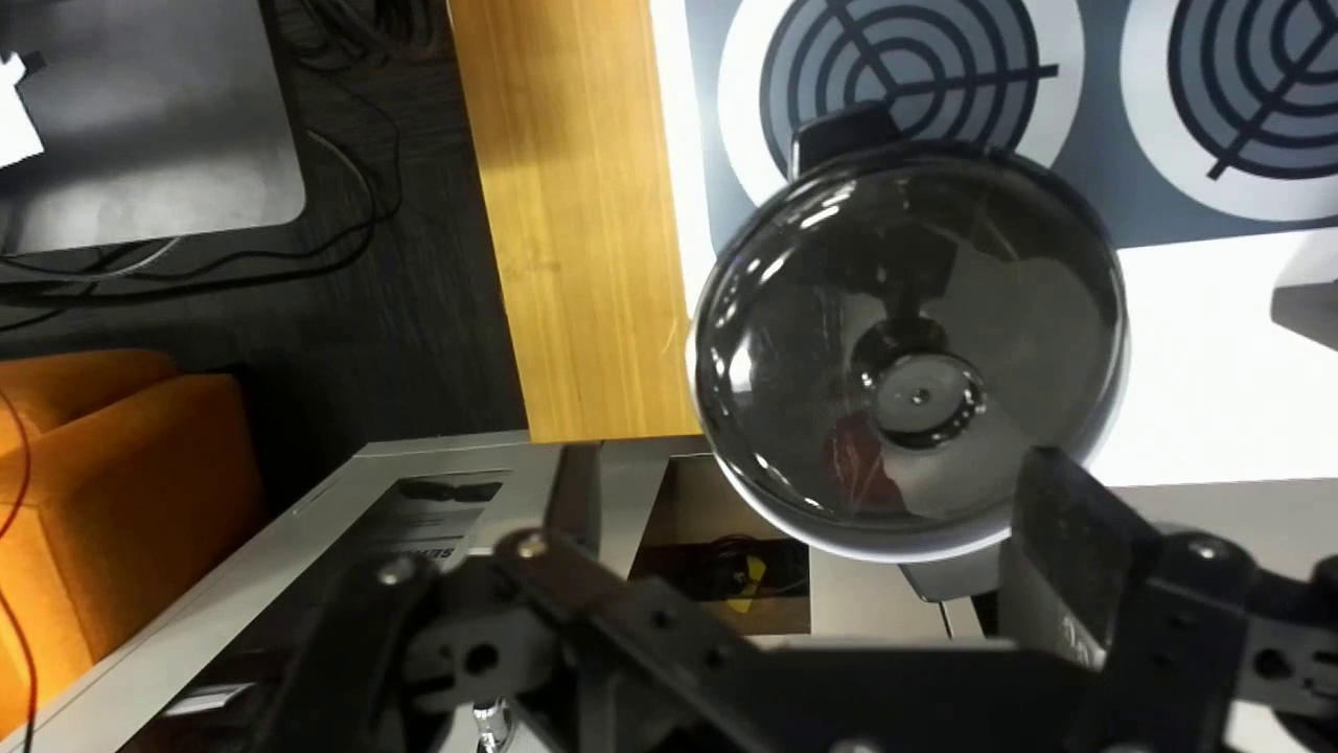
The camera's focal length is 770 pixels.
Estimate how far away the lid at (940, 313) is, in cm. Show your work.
Physical size ≈ 12.1 cm
Edge pixels: (753, 503), (1066, 186)
Size in pixels = √((1066 − 753)² + (503 − 186)²) = 445 px
Distance = focal length × physical size / size in pixels = 770 × 12.1 / 445 = 20.9 cm
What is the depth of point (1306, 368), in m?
0.267
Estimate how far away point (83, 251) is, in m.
0.521
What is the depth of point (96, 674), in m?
0.791
